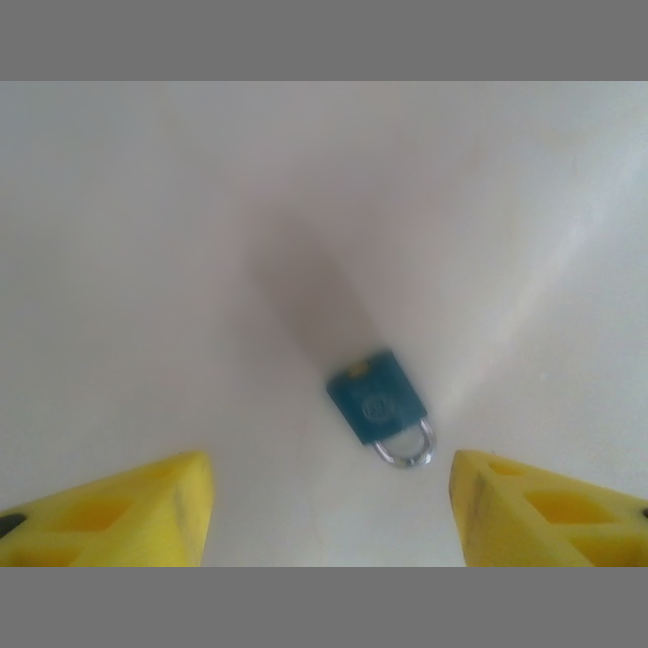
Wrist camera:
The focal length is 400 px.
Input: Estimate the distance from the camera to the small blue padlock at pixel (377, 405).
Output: 13 cm
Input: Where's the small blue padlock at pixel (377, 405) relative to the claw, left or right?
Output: Right
